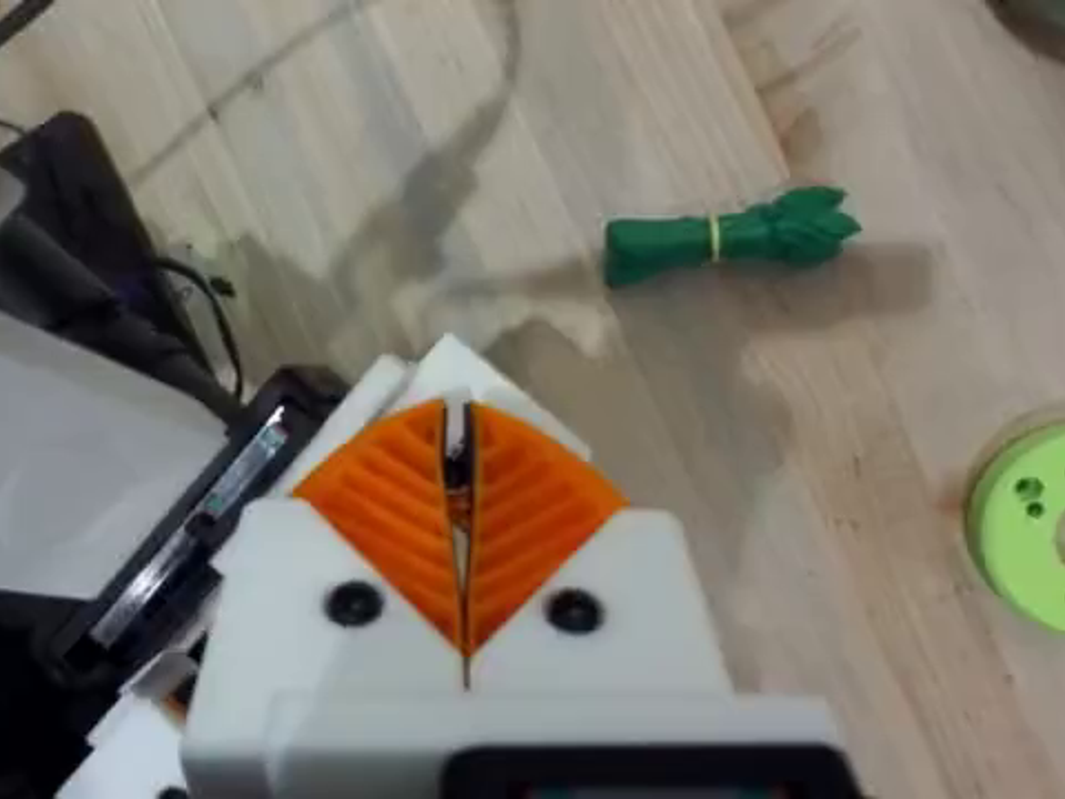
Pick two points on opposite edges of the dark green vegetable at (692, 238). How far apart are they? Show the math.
True span ≈ 9.9 cm
Edge pixels: (601, 249), (854, 220)
Apparent span = √((854 − 601)² + (249 − 220)²) = 255 px
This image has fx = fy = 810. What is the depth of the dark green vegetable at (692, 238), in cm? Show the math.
Depth = focal length × true span ÷ apparent span = 810 × 9.9 ÷ 255 = 31.4 cm
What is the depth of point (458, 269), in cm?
38.4
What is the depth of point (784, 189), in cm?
34.9
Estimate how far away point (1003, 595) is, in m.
0.338
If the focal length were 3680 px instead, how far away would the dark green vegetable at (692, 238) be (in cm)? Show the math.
Depth = focal length × true span ÷ apparent span = 3680 × 9.9 ÷ 255 = 142.9 cm
